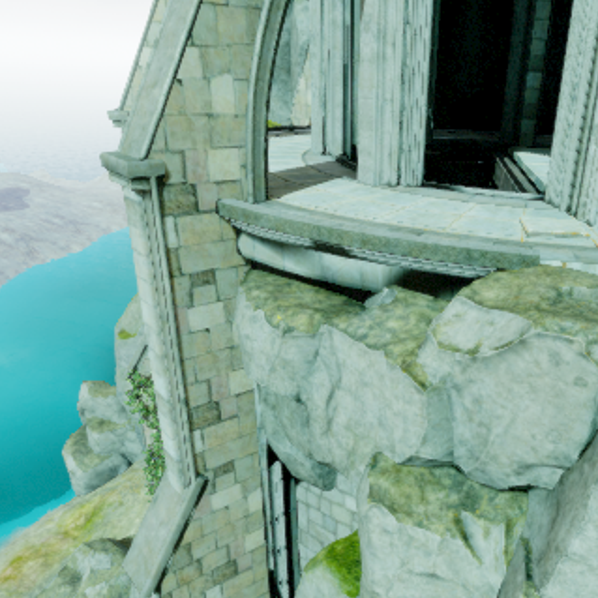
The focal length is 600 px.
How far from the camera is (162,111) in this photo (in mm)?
7986

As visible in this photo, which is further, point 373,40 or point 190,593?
point 190,593

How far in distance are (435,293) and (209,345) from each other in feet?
12.3

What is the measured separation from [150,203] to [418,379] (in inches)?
171

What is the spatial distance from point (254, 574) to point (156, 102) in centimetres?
818

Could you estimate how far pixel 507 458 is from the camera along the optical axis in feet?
17.6

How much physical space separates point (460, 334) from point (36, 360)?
4005cm

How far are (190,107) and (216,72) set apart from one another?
0.57m

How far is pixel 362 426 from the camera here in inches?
258

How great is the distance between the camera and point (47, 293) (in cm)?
5369

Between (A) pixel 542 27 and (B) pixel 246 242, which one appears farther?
(A) pixel 542 27

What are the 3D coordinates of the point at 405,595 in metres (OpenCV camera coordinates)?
(1.08, 3.03, 5.75)

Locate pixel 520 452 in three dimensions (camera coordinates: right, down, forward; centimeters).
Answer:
(207, 144, 524)

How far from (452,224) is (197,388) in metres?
4.50

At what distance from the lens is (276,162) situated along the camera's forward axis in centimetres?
1265

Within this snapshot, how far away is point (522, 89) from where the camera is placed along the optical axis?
16553 millimetres

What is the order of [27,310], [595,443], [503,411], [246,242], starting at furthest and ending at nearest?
[27,310] → [246,242] → [503,411] → [595,443]

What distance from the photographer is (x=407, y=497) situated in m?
5.84

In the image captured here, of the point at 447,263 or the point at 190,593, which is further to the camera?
the point at 190,593

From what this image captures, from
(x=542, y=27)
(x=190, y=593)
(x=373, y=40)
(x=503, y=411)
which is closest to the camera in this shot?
(x=503, y=411)

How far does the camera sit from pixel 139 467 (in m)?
25.7

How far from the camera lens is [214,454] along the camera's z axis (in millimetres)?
9855

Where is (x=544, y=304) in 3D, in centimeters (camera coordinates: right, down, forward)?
(231, 5, 536)
